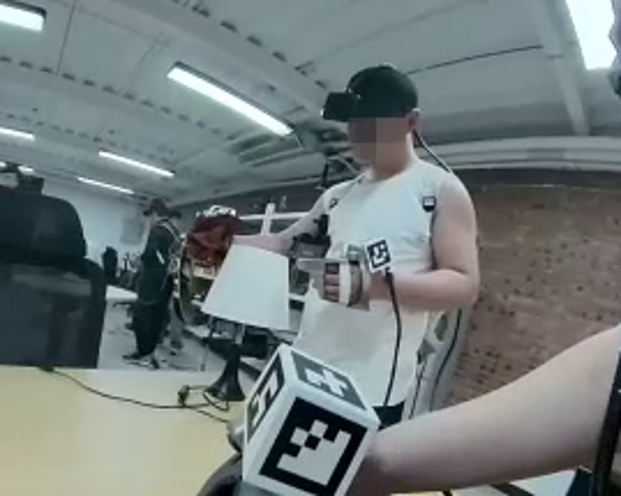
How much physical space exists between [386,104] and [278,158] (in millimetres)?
3765

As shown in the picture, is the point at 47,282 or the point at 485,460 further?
the point at 47,282

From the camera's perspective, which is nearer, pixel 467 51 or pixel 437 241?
pixel 437 241

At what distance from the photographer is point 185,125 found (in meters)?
4.36

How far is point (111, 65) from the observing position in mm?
3161

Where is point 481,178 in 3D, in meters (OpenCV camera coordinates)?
(1.544, -0.667, 3.186)

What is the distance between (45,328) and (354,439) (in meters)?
0.83

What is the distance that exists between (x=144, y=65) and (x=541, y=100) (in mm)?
3433

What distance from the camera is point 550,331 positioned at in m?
2.44

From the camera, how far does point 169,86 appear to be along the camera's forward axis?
11.628ft

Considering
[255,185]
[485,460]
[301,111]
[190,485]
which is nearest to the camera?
[485,460]

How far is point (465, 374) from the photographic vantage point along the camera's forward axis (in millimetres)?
2756

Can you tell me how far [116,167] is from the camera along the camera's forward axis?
196.38 inches

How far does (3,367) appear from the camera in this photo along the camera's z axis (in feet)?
1.76

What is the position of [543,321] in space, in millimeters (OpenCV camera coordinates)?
(1821, 480, 2495)

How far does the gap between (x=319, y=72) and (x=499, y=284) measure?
2302 millimetres

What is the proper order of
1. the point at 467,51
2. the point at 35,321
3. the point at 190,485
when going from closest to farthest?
the point at 190,485
the point at 35,321
the point at 467,51

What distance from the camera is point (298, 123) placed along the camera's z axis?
3839 millimetres

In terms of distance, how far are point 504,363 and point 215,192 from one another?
14.340ft

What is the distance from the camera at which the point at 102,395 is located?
57.7 cm

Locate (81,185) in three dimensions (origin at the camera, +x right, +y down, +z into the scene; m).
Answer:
(-3.530, -1.157, 4.926)

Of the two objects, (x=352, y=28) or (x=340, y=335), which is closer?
(x=340, y=335)

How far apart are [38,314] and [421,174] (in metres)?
0.99
